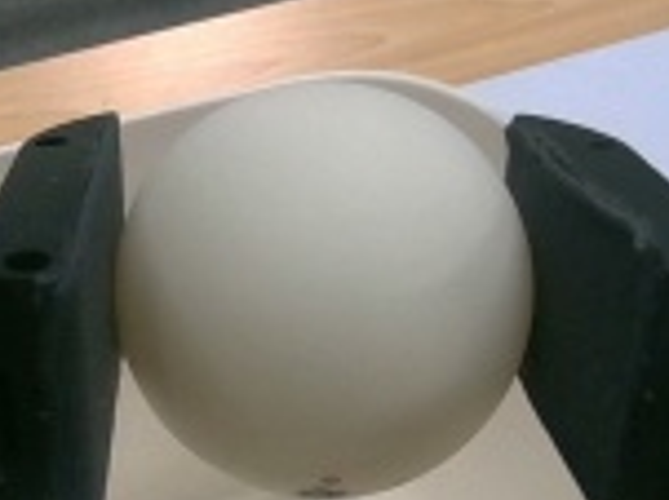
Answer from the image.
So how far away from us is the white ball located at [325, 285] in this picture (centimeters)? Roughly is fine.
About 10 centimeters

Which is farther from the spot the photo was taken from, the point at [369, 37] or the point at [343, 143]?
The point at [369, 37]

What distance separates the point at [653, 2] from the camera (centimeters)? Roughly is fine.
About 48 centimeters

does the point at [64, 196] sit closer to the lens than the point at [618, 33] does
Yes

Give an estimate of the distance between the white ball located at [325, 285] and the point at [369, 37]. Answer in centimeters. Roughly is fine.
About 37 centimeters

